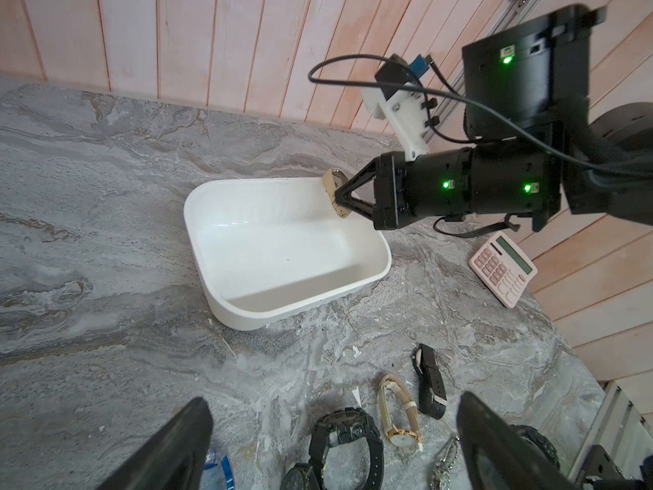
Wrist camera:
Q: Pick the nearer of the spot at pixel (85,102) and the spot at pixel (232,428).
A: the spot at pixel (232,428)
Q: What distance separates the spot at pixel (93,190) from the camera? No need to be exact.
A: 317 mm
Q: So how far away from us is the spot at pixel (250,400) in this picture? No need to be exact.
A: 268 mm
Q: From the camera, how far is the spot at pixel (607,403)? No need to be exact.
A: 505 mm
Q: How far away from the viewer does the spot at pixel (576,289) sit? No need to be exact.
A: 590 mm
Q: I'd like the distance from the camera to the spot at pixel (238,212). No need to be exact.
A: 355 mm
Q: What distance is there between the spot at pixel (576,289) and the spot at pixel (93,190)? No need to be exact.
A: 875 mm
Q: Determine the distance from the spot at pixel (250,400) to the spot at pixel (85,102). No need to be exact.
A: 417 mm
